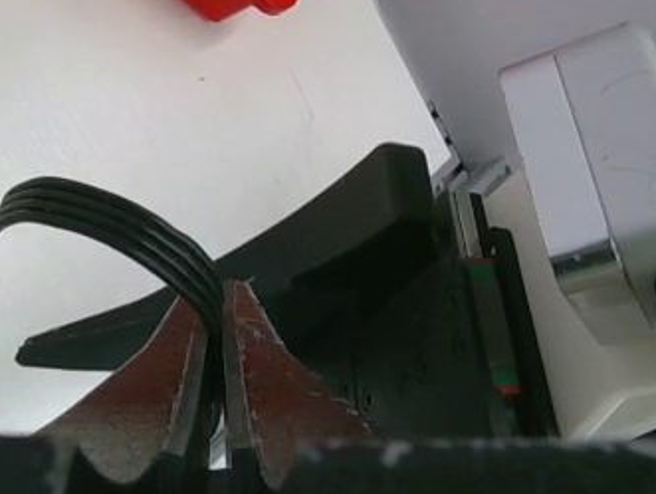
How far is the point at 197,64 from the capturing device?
56.1 cm

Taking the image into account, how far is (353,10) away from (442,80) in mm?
152

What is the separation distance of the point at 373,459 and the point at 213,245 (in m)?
0.522

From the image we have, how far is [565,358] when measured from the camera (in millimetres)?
177

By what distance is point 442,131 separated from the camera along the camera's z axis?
0.773m

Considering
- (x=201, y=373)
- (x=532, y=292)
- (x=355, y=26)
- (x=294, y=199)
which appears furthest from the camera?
(x=355, y=26)

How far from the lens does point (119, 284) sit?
0.492 metres

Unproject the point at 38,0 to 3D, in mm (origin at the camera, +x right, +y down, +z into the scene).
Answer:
(-188, -160, 478)

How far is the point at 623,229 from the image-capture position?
12.6cm

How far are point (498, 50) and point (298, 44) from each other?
0.220 metres

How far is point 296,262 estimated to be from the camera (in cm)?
19.6

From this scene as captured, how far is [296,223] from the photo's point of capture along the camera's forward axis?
0.657 ft

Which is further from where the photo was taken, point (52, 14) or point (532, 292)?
point (52, 14)

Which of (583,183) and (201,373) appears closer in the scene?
(201,373)

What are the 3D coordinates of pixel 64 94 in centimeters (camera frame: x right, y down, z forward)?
(-17.0, -9.9, 48.2)

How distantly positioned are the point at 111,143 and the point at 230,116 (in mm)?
106

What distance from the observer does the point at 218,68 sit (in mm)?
575

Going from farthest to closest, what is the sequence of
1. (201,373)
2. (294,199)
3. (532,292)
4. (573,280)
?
(294,199) > (532,292) > (573,280) > (201,373)

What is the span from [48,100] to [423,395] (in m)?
0.374

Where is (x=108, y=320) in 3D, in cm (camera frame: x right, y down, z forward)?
(-6.1, 2.0, 21.3)

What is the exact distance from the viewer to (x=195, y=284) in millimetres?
122

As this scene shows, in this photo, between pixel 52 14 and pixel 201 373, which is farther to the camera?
pixel 52 14
